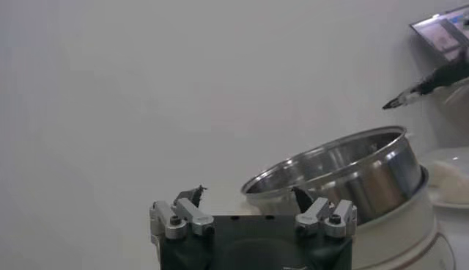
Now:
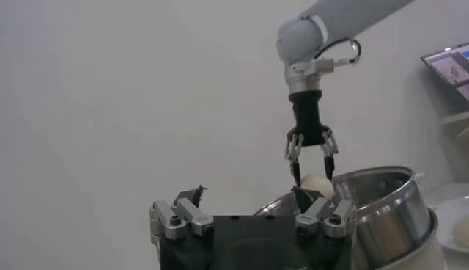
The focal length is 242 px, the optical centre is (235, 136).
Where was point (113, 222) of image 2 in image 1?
[102, 202]
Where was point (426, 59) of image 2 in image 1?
[414, 26]
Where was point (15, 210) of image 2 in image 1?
out of view
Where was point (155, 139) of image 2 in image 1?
[141, 115]
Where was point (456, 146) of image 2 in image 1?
[442, 113]
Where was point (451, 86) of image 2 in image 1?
[438, 52]
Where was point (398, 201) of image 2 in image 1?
[389, 156]
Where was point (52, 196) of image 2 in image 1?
[35, 179]
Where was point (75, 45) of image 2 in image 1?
[45, 17]
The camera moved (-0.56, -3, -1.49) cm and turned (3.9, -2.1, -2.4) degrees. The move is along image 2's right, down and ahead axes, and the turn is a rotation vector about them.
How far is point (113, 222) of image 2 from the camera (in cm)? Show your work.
Same point in image 1: (102, 202)
Lens distortion: small
Corrected for the turn = (102, 202) rotated by (-3.9, 2.1, 2.4) degrees = (108, 213)
Disparity in y = 213 - 222 = -9 px, too small to triangulate
Depth ≈ 66.4 cm
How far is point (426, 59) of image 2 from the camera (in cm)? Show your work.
Same point in image 1: (414, 26)
Lens distortion: small
Corrected for the turn = (414, 26) rotated by (-3.9, 2.1, 2.4) degrees = (427, 50)
Disparity in y = 50 - 59 = -9 px, too small to triangulate
Depth ≈ 91.7 cm
